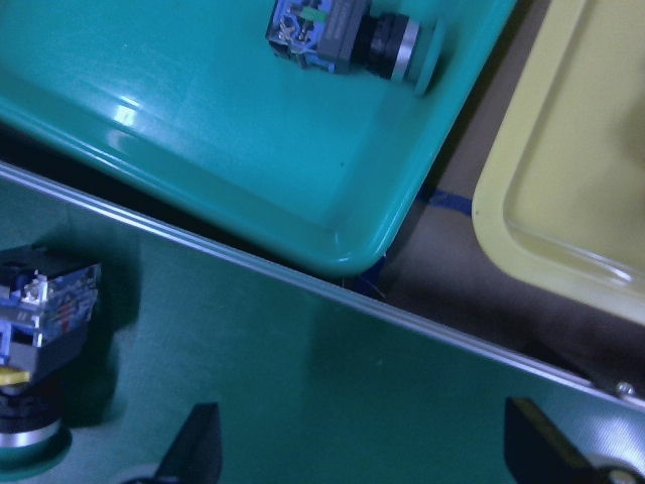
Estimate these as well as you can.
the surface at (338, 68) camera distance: 9 inches
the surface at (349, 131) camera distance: 10 inches
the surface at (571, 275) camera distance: 9 inches
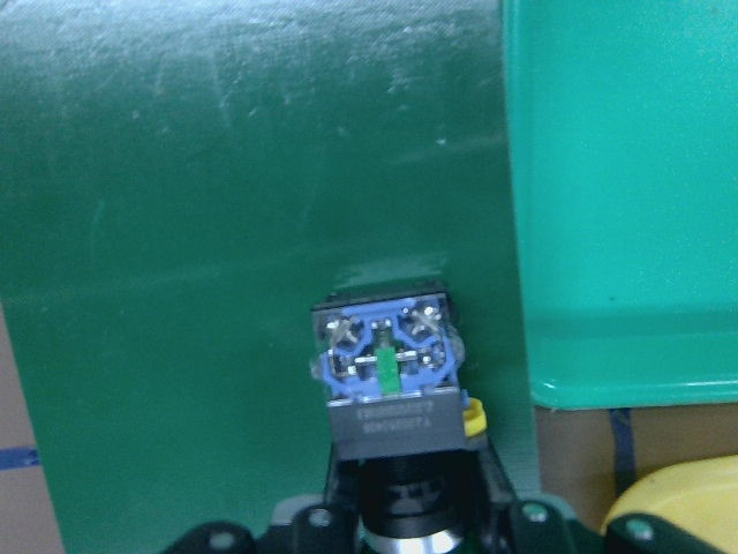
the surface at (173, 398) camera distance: 6 inches
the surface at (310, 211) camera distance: 6 inches
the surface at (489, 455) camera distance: 5 inches
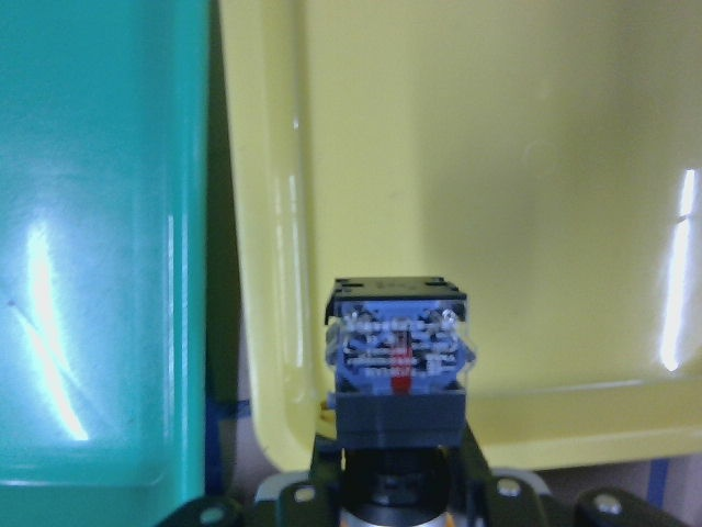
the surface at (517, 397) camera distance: 10 inches
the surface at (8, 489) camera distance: 9 inches
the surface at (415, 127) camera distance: 9 inches
